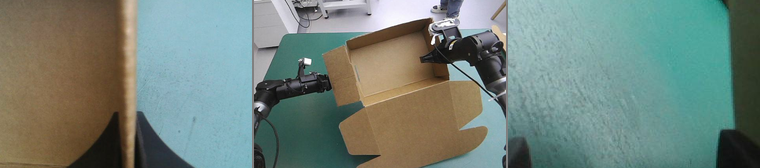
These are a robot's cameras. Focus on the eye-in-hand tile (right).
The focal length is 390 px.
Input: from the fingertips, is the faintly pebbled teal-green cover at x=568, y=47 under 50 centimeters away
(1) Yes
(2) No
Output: 1
